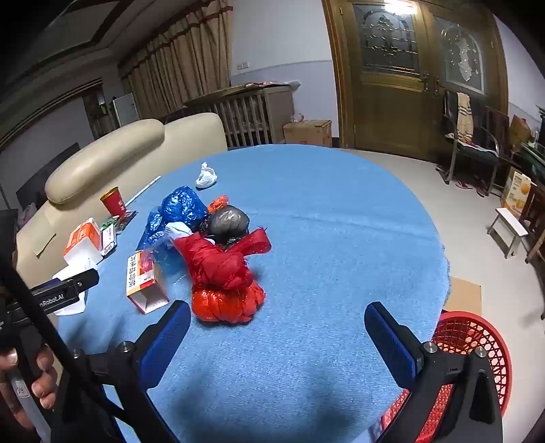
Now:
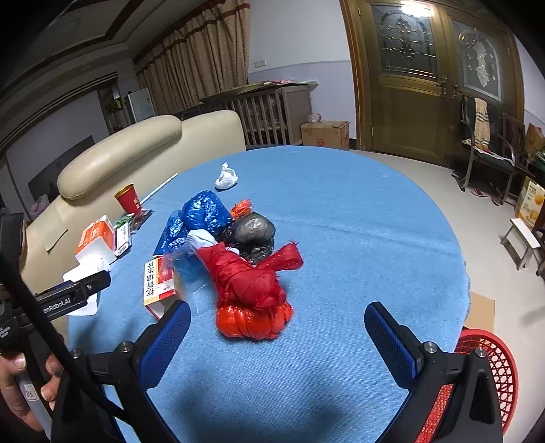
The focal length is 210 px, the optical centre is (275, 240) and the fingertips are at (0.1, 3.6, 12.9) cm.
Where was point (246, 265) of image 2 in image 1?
[216, 250]
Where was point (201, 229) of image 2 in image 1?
[178, 222]
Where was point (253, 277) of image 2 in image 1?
[222, 259]
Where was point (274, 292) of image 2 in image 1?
[241, 273]
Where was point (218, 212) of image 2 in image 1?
[195, 205]
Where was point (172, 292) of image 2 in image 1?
[152, 281]
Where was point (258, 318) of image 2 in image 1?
[229, 299]
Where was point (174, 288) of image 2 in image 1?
[154, 278]
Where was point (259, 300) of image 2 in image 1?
[227, 280]
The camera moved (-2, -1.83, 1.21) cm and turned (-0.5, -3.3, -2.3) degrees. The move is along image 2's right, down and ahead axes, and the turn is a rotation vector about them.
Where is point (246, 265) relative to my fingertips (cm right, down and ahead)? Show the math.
Same point in image 1: (216, 250)
Lens distortion: small
Without the rotation = (216, 250) rotated by (0.5, 3.3, 2.3) degrees = (229, 246)
Shift in y = 246 − 265 = -19 px
Pixels from centre = 246 − 240 = 6 px
Depth = (focal length × move down − pixels from centre × move ahead) / shift = (210 × (-1.83) − 6 × 1.21) / (-19) = (-384.3 − 7.26) / (-19) = -391.56 / (-19) = 20.6 cm
Right of the camera ≈ -2.9 cm
Down from the camera ≈ 2.6 cm
Offset = (right, down, depth) − fingertips = (-2.9, 2.6, 20.6) − (0.1, 3.6, 12.9) = (-3.0, -1.0, 7.7) cm
Would closing now pinch that exact spot? no
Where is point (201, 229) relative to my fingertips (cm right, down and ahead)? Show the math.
Same point in image 1: (178, 222)
Lens distortion: too large to triangulate
Depth ≈ 25.8 cm
Right of the camera ≈ -9.5 cm
Down from the camera ≈ -1.3 cm
Offset = (right, down, depth) − fingertips = (-9.5, -1.3, 25.8) − (0.1, 3.6, 12.9) = (-9.6, -4.9, 12.9) cm
Would closing now pinch that exact spot? no
